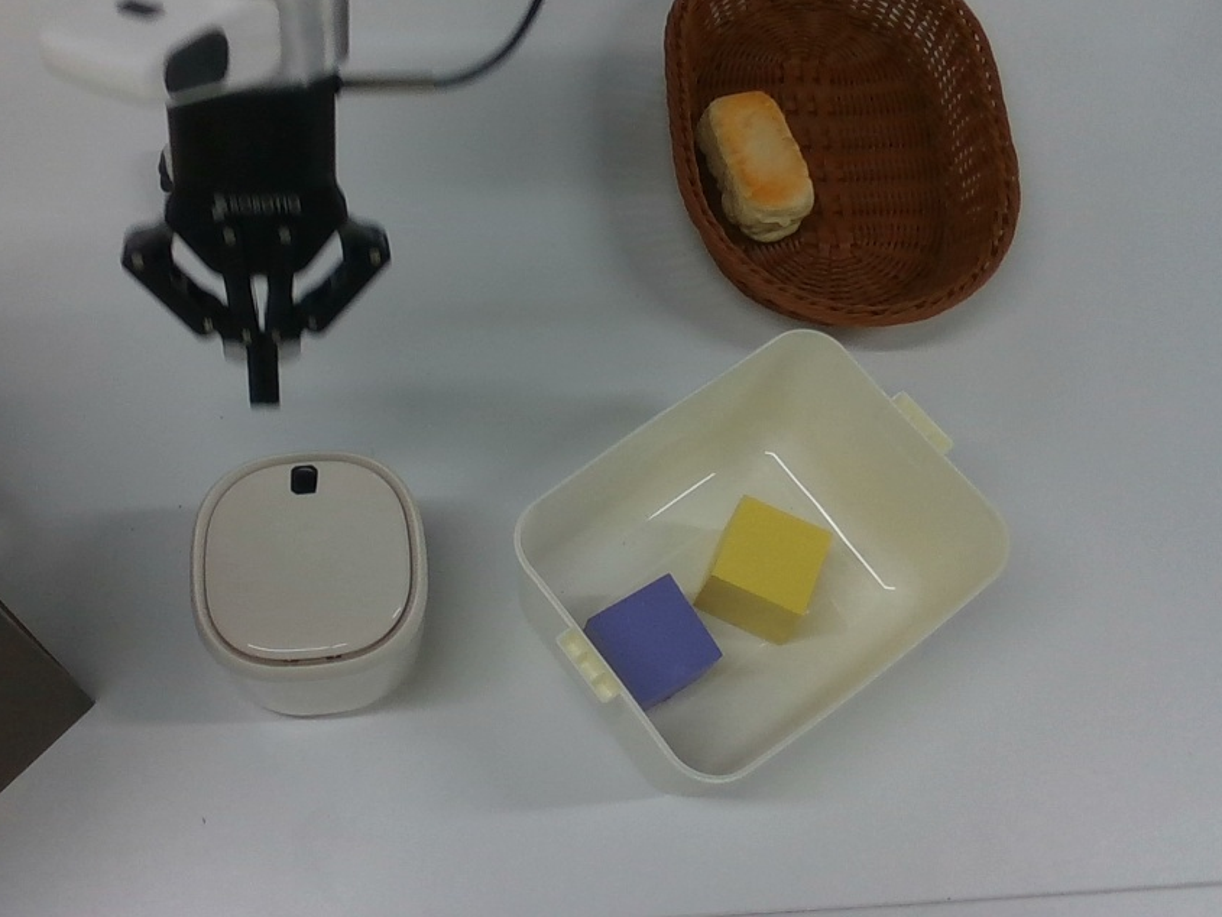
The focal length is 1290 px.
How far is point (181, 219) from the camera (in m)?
0.594
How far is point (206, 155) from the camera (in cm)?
55.9
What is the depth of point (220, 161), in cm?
55.8
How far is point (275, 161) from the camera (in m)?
0.560
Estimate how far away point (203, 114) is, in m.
0.551
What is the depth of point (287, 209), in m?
0.598
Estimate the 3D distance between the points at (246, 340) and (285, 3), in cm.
17.3
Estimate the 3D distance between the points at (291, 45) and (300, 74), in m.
0.027
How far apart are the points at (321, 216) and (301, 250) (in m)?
0.020
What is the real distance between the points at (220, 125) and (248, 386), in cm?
14.9
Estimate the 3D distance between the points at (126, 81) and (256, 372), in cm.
18.4
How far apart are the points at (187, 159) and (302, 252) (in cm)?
7.2
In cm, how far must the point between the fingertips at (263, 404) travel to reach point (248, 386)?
1.8
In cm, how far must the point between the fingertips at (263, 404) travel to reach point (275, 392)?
1.8
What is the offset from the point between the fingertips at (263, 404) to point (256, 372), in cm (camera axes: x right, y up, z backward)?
0.0, 1.6, 2.2
